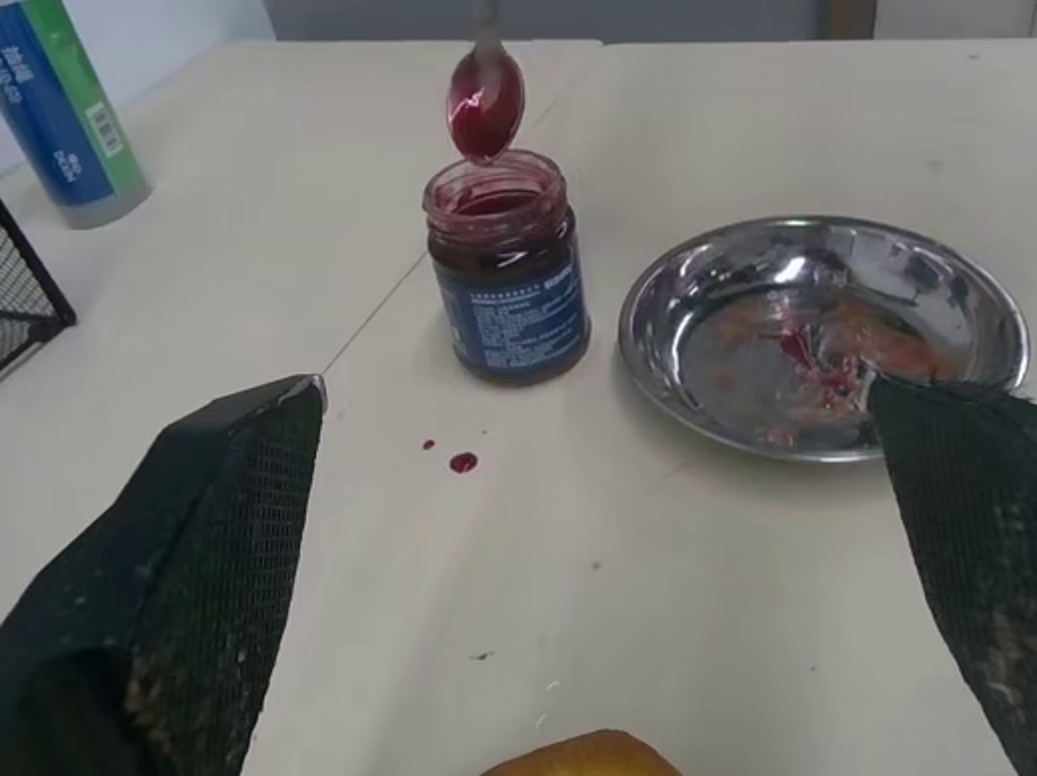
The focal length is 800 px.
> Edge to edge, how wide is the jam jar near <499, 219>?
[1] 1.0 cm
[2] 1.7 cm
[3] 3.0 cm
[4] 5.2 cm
[4] 5.2 cm
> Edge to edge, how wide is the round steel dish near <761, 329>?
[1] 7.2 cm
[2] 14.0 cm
[2] 14.0 cm
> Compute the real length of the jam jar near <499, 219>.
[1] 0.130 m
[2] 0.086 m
[2] 0.086 m
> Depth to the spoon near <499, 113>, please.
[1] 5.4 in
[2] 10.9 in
[2] 10.9 in
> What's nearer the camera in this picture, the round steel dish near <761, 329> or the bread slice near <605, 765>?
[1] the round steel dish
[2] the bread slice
[2] the bread slice
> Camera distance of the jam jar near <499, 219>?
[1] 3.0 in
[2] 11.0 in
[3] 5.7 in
[2] 11.0 in
